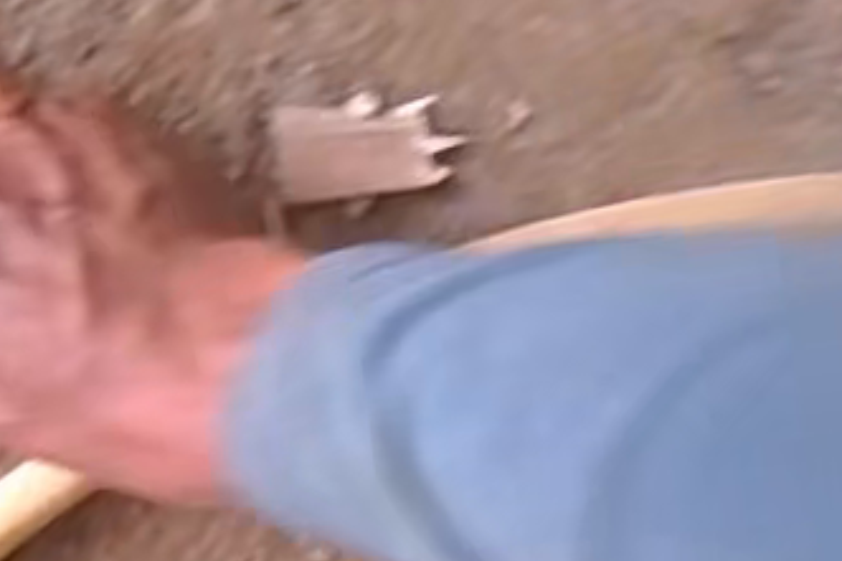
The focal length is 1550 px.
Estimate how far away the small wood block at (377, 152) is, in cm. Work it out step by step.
Opposite edges: (268, 164), (464, 140)
Physical size ≈ 5.9 cm
Size in pixels = √((464 - 268)² + (164 - 140)²) = 197 px
Distance = focal length × physical size / size in pixels = 1550 × 5.9 / 197 = 46.4 cm
